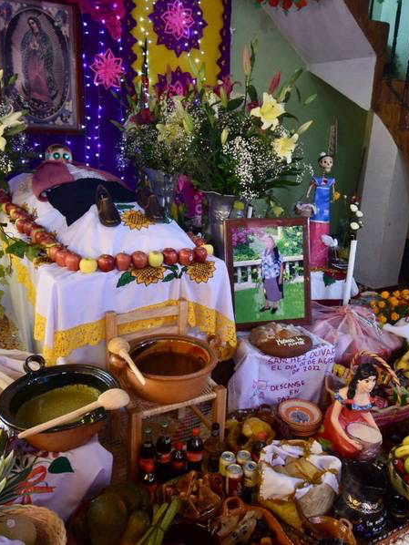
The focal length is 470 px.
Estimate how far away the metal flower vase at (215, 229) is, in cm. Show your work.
Edges: (226, 194), (222, 259)
True size: about 33.9 cm
Size in pixels = sqrt((226 - 222)^2 + (259 - 194)^2) = 65 px
Depth = focal length * true size / size in pixels = 470 * 33.9 / 65 = 245.1 cm
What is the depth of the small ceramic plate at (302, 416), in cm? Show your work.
Edges: (277, 414), (322, 414)
True size: about 19.9 cm
Size in pixels = 322 - 277 = 45 px
Depth = focal length * true size / size in pixels = 470 * 19.9 / 45 = 207.8 cm
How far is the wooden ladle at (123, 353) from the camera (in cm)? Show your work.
Edges: (108, 343), (146, 382)
True size: about 19.3 cm
Size in pixels = sqrt((146 - 108)^2 + (382 - 343)^2) = 54 px
Depth = focal length * true size / size in pixels = 470 * 19.3 / 54 = 168.0 cm
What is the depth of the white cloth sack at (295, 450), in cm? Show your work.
Edges: (259, 468), (341, 468)
True size: about 28.8 cm
Size in pixels = 341 - 259 = 82 px
Depth = focal length * true size / size in pixels = 470 * 28.8 / 82 = 165.1 cm
